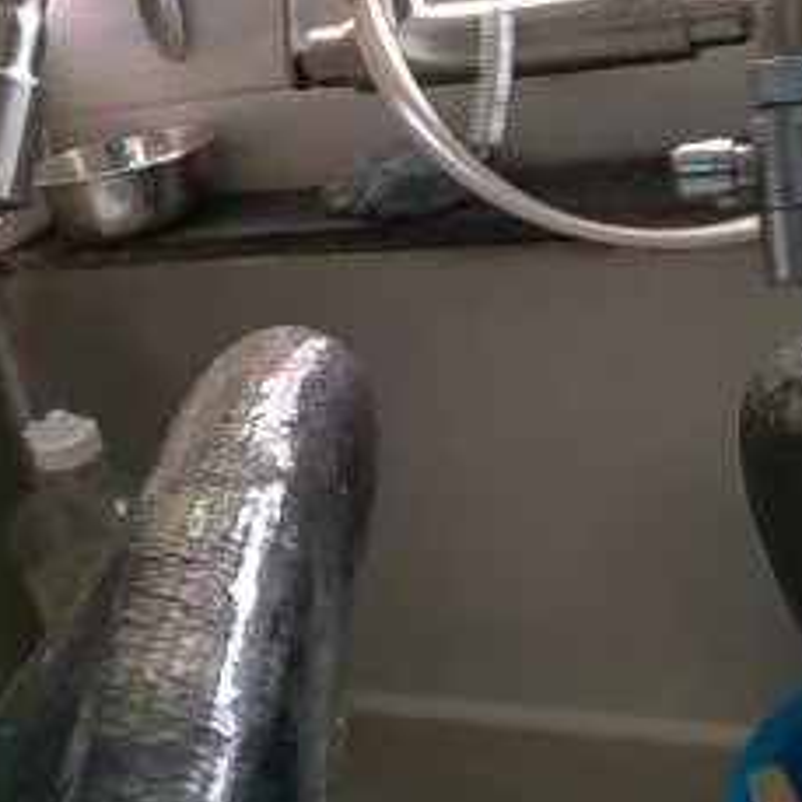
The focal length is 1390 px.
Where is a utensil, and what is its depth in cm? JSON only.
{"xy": [117, 187], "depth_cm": 60.1}
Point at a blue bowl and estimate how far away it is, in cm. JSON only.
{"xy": [796, 744], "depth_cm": 49.2}
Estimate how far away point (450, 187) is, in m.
0.540
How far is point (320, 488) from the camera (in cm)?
7.8
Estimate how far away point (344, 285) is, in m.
0.562
